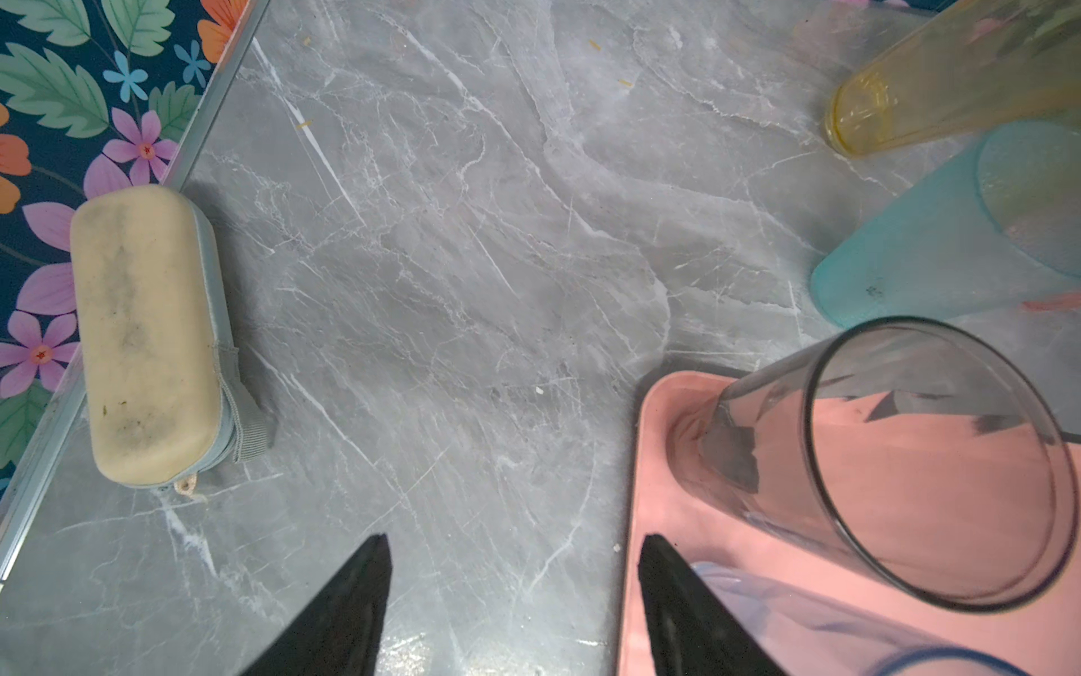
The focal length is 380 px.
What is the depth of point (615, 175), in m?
0.307
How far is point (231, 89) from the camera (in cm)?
31.9
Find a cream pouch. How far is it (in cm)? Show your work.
Location: (174, 412)
Endpoints: (112, 192), (188, 476)
Size in pixels = sqrt((188 - 112)^2 + (476 - 192)^2) = 294 px
Physical size ≈ 17.6 cm
Depth = focal length * physical size / size in pixels = 380 * 17.6 / 294 = 22.7 cm
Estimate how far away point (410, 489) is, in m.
0.246
